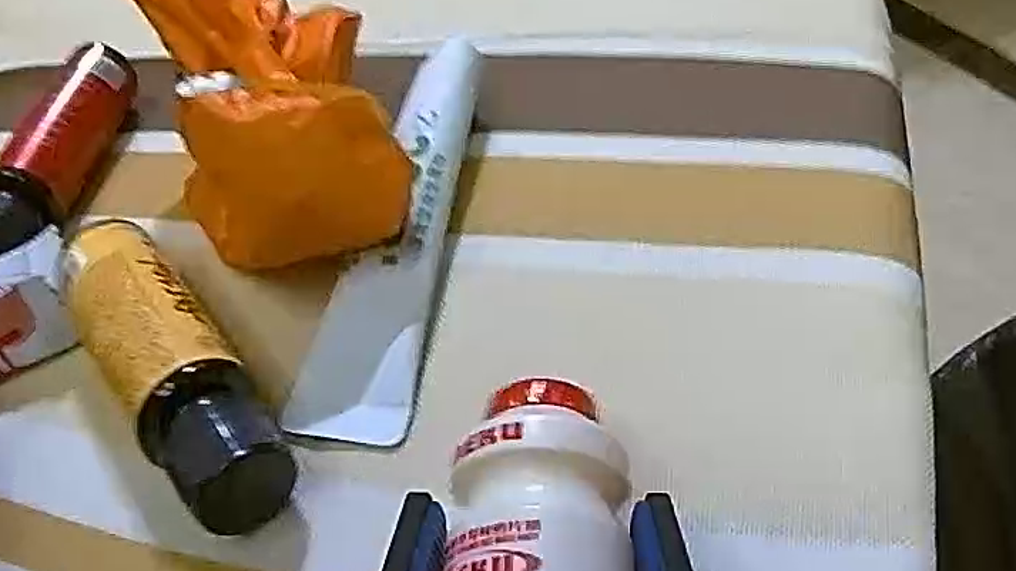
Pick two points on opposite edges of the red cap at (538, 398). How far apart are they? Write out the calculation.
Physical size ≈ 1.5 cm
Opposite edges: (494, 397), (595, 401)
Size in pixels = √((595 - 494)² + (401 - 397)²) = 101 px
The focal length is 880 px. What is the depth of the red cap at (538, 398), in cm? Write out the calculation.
Distance from the camera = focal length × physical size / size in pixels = 880 × 1.5 / 101 = 13.1 cm
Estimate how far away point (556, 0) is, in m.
0.232
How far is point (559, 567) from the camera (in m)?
0.105
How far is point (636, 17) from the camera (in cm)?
22.1
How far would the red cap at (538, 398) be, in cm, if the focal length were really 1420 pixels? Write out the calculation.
Distance from the camera = focal length × physical size / size in pixels = 1420 × 1.5 / 101 = 21.1 cm
